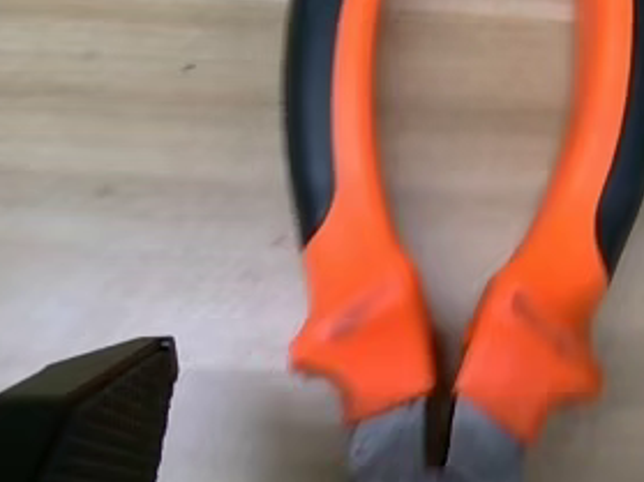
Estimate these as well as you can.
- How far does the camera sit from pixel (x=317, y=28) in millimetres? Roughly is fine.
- 136 mm
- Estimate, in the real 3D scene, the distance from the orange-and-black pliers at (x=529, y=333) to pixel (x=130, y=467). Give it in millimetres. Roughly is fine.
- 58 mm
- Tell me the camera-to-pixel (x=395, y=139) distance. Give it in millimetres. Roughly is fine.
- 148 mm
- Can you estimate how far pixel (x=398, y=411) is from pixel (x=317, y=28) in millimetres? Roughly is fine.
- 57 mm
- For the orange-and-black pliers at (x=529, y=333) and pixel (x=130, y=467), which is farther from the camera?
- The orange-and-black pliers at (x=529, y=333)
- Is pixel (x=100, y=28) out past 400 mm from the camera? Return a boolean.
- False
